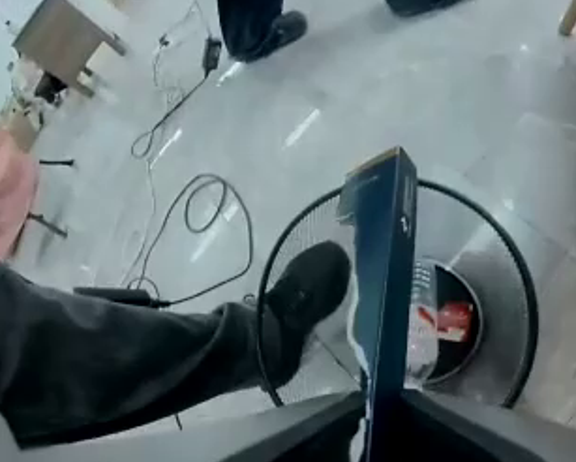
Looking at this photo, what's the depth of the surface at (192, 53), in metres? 1.225 m.
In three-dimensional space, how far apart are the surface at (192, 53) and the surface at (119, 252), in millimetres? 891 mm.
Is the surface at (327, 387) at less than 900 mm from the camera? Yes.
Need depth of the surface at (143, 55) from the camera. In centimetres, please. 166.2 cm.
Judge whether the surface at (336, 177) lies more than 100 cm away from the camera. No.
